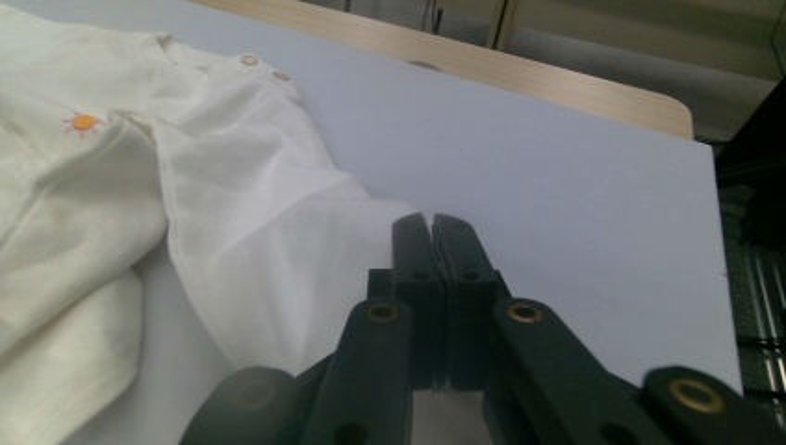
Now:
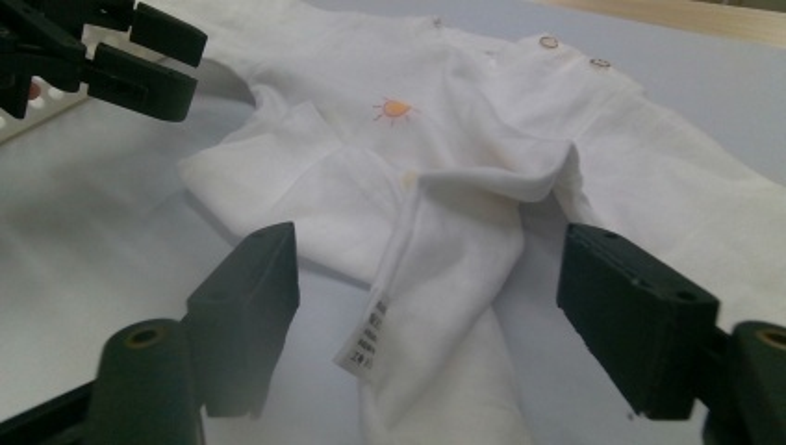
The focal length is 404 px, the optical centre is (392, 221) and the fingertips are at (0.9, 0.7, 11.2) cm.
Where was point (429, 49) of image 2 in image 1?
[147, 64]
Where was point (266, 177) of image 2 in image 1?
out of view
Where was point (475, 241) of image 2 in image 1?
[98, 231]
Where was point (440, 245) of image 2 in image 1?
[50, 236]
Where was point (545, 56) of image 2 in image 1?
[243, 72]
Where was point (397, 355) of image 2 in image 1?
out of view
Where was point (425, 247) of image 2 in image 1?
[31, 238]
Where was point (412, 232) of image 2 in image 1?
[15, 228]
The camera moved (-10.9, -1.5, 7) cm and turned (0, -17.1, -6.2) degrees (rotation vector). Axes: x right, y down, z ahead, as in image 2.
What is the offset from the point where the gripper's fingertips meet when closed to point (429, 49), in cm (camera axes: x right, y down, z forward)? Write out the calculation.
Match in image 1: (147, 64)
Lens distortion: small
Without the rotation = (147, 64) rotated by (0, 17.1, 6.2) degrees = (306, 65)
Disparity in x = 306 - 429 = -123 px
Pixels from centre = 306 - 392 = -86 px
Depth = (focal length * move right - pixels from centre * move ahead) / disparity = (404 * (-10.9) - (-86) * 7) / (-123) = (-4403.6 - (-602)) / (-123) = -3801.6 / (-123) = 30.9 cm
Right of the camera = (x - centre x) * depth / focal length = (429 - 392) * 30.9 / 404 = 2.8 cm
Down from the camera = (y - centre y) * depth / focal length = (49 - 221) * 30.9 / 404 = -13.2 cm
From the fingertips = (right, down, depth) - fingertips = (2.8, -13.2, 30.9) - (0.9, 0.7, 11.2) = (1.9, -13.9, 19.7) cm
Between the fingers? no
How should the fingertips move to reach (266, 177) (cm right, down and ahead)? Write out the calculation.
Match in image 1: out of view, so can't triangulate
Depth by eye ~ 23.5 cm
Right of the camera = (x - centre x) * depth / focal length = (266 - 392) * 23.5 / 404 = -7.3 cm
Down from the camera = (y - centre y) * depth / focal length = (177 - 221) * 23.5 / 404 = -2.6 cm
From the fingertips = (right, down, depth) - fingertips = (-7.3, -2.6, 23.5) - (0.9, 0.7, 11.2) = (-8.2, -3.3, 12.3) cm
Between the fingers? no
